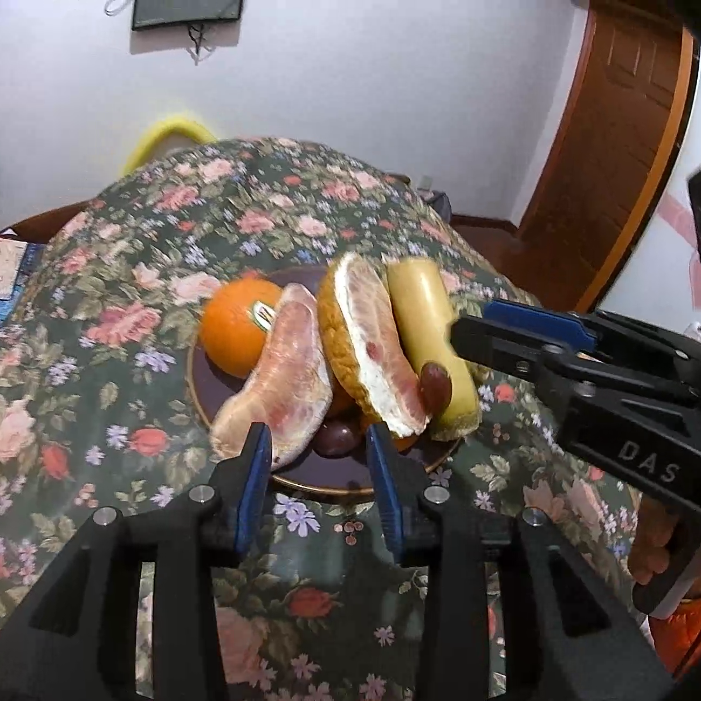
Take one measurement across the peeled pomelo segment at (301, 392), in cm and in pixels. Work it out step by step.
Actual size ≈ 4.3 cm
Endpoints: (254, 367), (329, 407)
Apparent size = √((329 - 254)² + (407 - 367)²) = 85 px
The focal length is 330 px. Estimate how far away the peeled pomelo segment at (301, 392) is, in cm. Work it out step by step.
Depth = focal length · actual size / apparent size = 330 · 4.3 / 85 = 16.7 cm
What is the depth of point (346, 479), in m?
0.165
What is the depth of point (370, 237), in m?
0.380
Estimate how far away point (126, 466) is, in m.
0.155
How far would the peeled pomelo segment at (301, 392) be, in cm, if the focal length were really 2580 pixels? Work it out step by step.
Depth = focal length · actual size / apparent size = 2580 · 4.3 / 85 = 130.5 cm
